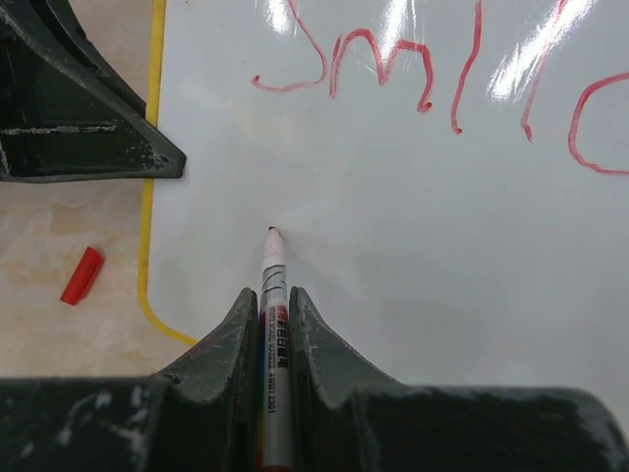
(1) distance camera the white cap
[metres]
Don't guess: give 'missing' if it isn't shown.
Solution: missing
(2) How far away from the viewer does the surface at (183, 31) sit, in metres?
Solution: Approximately 0.184 m.
(3) Is the red marker cap further away from the camera than the surface at (185, 118)? Return a boolean. Don't guess: give 'missing' if it isn't shown.
Solution: true
(4) How far do you reckon the surface at (459, 34) is from the surface at (392, 359), in metres?
Solution: I'd say 0.159 m.
